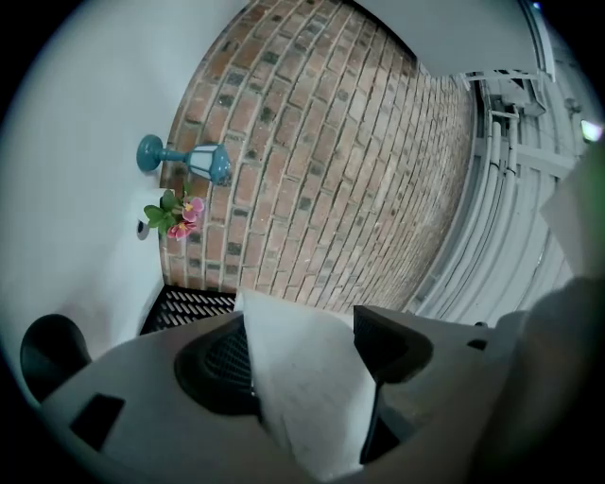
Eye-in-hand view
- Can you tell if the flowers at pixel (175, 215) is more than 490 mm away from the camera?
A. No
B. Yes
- A
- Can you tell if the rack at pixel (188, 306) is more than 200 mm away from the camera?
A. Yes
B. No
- A
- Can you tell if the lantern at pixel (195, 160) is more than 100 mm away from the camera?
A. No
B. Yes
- B
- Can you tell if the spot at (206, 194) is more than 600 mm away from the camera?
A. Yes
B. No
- B
